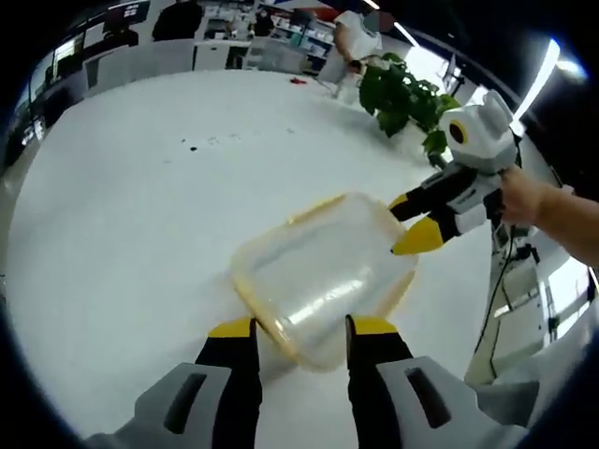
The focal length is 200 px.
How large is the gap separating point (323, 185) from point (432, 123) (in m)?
0.450

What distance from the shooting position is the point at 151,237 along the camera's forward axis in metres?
0.168

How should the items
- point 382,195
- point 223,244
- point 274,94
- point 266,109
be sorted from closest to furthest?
point 223,244 < point 382,195 < point 266,109 < point 274,94

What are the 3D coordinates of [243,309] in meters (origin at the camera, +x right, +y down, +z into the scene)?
(-0.057, 0.078, 0.168)

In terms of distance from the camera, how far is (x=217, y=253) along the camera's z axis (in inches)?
7.47

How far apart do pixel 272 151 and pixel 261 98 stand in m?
0.275

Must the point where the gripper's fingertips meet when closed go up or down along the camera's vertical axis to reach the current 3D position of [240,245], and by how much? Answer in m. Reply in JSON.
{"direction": "up", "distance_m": 0.029}

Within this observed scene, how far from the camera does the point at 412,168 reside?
520 mm

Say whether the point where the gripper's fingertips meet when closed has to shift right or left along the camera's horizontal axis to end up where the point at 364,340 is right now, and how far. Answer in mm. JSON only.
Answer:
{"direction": "right", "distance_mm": 31}

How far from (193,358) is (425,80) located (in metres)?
0.771

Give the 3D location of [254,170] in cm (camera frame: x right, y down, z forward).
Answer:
(-7.4, -8.0, 27.9)

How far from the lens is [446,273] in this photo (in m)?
0.301

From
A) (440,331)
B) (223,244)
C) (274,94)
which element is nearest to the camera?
(223,244)

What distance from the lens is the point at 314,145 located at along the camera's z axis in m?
0.383

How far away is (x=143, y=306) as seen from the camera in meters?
0.128

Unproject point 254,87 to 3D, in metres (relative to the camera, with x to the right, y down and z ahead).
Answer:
(-0.163, -0.447, 0.517)

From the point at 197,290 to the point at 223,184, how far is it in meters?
0.142

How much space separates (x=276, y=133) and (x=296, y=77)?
69.2 cm

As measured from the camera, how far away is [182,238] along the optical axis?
0.184 meters

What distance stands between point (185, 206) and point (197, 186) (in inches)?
1.38

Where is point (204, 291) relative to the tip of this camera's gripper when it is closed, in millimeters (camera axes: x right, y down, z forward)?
(-92, 12, 39)

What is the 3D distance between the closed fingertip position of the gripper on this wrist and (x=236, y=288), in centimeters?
7.8

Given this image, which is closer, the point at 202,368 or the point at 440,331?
the point at 202,368

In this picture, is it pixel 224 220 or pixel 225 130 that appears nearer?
pixel 224 220

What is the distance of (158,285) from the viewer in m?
0.146

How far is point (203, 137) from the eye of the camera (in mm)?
288

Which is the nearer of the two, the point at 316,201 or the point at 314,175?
the point at 316,201
